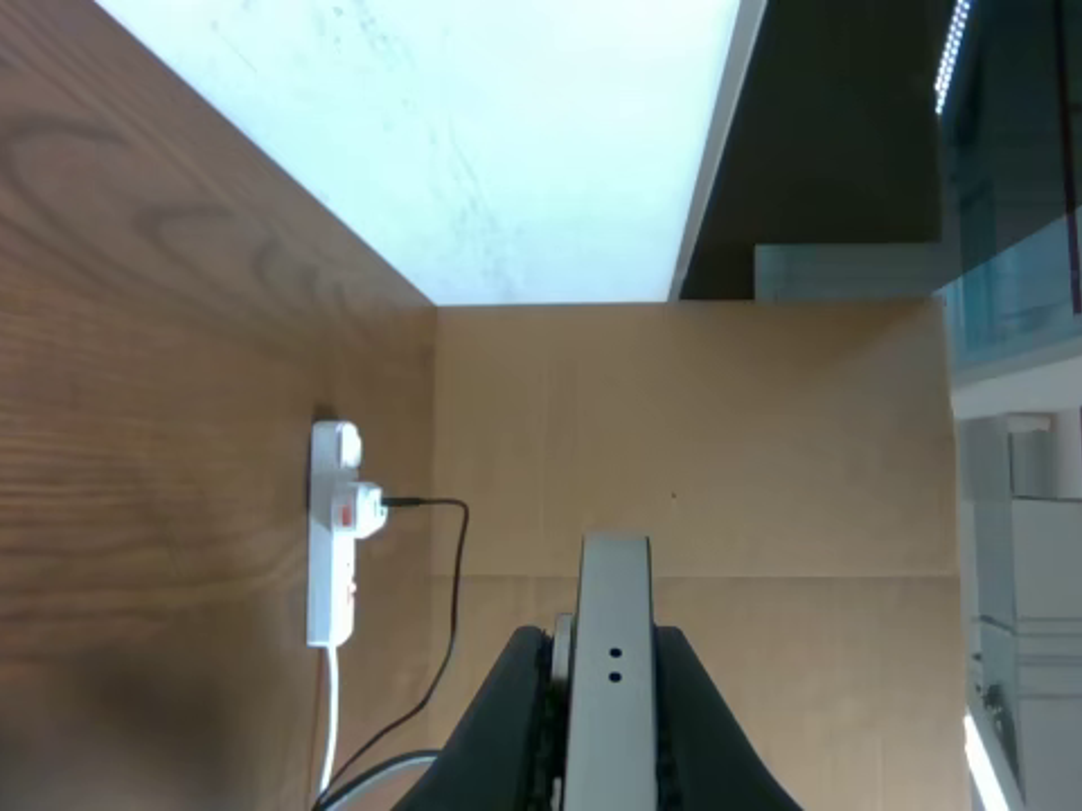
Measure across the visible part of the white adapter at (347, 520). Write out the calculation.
Physical span ~ 20.5 cm
Endpoints: (345, 639), (349, 425)
Span in the image = sqrt((349 - 345)**2 + (639 - 425)**2) = 214 px
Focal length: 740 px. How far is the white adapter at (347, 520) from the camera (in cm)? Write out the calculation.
Distance = focal length * physical span / span in the image = 740 * 20.5 / 214 = 70.9 cm
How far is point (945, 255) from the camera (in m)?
1.032
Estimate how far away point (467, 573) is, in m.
1.093
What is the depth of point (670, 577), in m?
1.070
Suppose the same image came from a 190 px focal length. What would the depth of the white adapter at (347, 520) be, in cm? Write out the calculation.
Distance = focal length * physical span / span in the image = 190 * 20.5 / 214 = 18.2 cm
